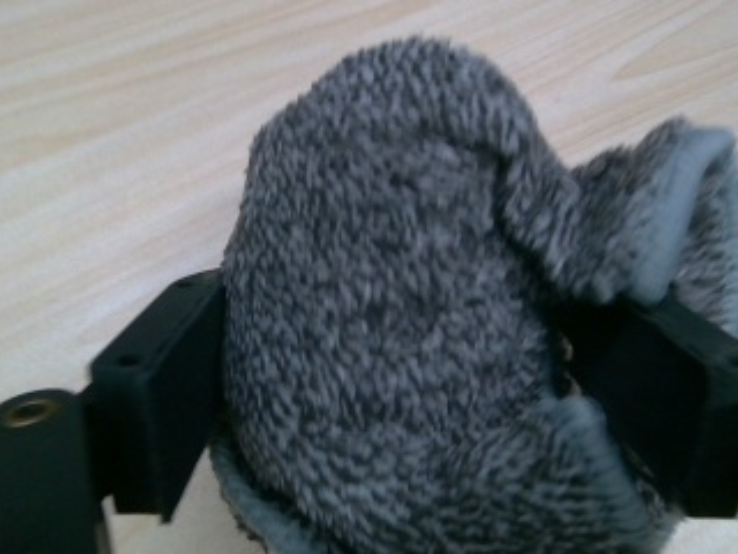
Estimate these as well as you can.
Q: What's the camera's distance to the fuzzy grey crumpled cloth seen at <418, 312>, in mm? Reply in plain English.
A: Close to 81 mm.
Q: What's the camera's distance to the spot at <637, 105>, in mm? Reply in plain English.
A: Close to 158 mm.
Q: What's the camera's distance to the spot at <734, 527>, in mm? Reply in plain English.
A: Close to 109 mm.
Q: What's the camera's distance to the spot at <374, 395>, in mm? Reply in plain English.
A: Close to 80 mm.
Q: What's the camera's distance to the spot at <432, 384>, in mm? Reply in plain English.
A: Close to 80 mm.
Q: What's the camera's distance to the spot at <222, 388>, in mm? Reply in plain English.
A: Close to 90 mm.
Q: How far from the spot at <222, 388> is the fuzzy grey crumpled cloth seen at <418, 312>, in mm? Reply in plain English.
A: Somewhere around 38 mm.
